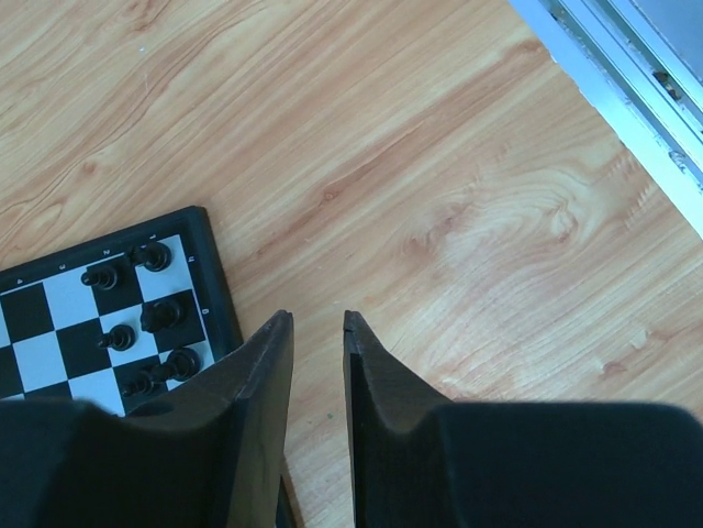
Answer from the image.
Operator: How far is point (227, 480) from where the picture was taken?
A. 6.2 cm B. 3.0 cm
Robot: A. 6.2 cm
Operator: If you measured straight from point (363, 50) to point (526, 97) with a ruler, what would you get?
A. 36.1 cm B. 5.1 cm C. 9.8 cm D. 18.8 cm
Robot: C. 9.8 cm
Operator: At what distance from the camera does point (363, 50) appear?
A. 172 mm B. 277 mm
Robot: B. 277 mm
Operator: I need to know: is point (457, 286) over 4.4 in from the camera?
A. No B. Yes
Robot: B. Yes
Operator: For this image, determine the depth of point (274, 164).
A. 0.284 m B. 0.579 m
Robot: A. 0.284 m
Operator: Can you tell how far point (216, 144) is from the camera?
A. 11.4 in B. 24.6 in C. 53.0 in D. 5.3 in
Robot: A. 11.4 in
